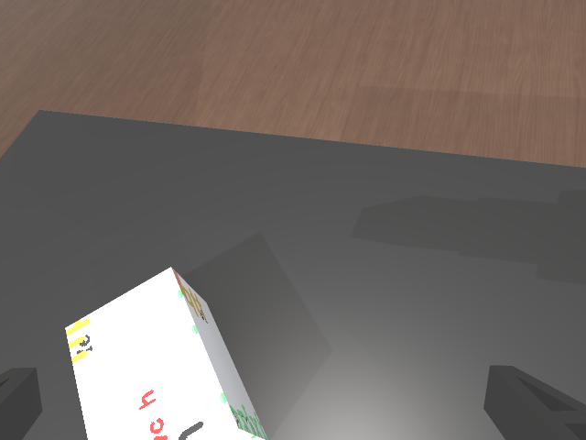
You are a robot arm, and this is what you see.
depth reading for the box seen at <158, 368> (m) = 0.15
farther from lens, pixel <490, 115> or pixel <34, 126> = pixel <490, 115>
pixel <399, 307> vs pixel <251, 33> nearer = pixel <399, 307>
Euclidean pixel <251, 33>–the box seen at <158, 368> (m) = 1.68
depth at pixel <270, 34> (m) = 1.60
estimated 3D distance, pixel <399, 307> to pixel <270, 34> (m) = 1.61
3D dist pixel <339, 134> to pixel <34, 126> (m) = 1.03
